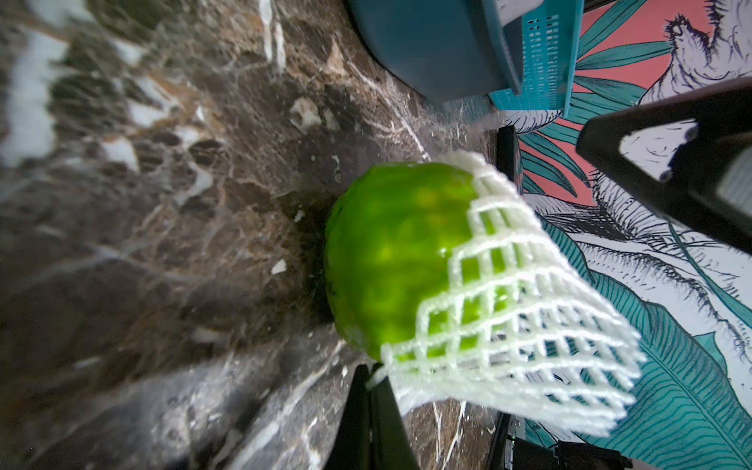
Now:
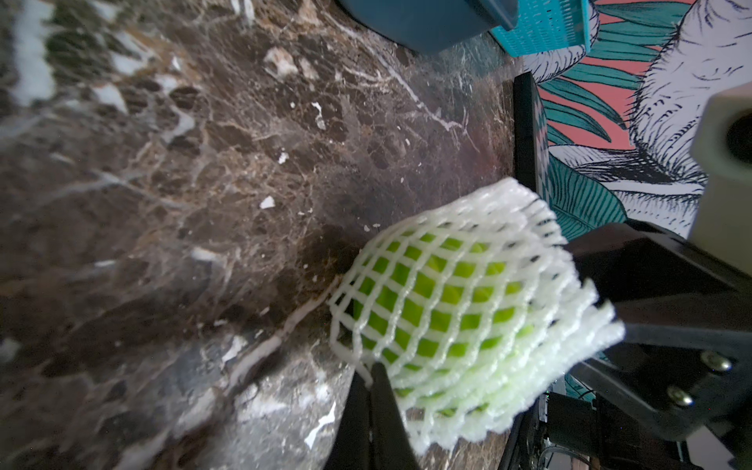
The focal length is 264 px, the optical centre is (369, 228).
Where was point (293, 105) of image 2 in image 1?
[313, 158]
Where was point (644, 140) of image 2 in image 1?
[605, 199]
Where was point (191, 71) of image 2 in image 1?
[215, 122]
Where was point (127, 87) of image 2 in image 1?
[142, 141]
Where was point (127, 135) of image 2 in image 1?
[135, 198]
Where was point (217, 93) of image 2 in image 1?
[240, 146]
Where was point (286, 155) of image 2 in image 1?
[302, 213]
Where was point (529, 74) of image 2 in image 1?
[512, 128]
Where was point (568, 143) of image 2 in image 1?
[539, 192]
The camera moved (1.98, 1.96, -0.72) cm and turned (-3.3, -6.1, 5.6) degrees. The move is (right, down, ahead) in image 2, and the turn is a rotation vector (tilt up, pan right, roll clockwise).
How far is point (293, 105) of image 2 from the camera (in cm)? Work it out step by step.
In image 1: (313, 158)
Lens distortion: small, but non-square pixels can throw off triangulation
Depth by eye ≈ 11.9 cm
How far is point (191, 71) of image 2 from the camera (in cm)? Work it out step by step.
In image 1: (215, 122)
Lens distortion: small, but non-square pixels can throw off triangulation
Depth by eye ≈ 8.9 cm
